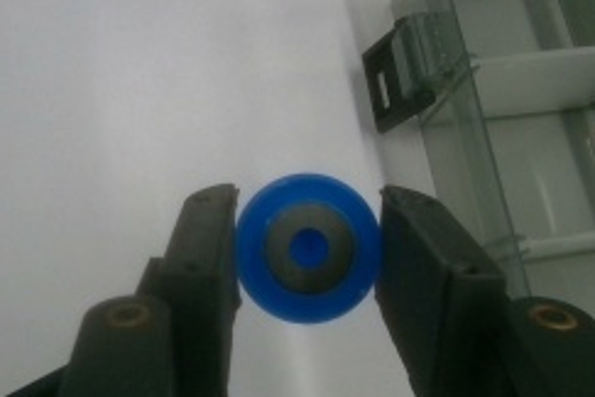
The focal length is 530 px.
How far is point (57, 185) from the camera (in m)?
0.163
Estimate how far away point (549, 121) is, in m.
0.181
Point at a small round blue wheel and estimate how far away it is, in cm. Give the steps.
Pixel: (307, 248)
Edges: (307, 175), (307, 322)
Apparent span = 322 - 175 = 147 px
Real span ~ 2.6 cm
Depth = focal length * real span / apparent span = 530 * 2.6 / 147 = 9.4 cm
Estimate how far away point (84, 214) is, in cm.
16.2
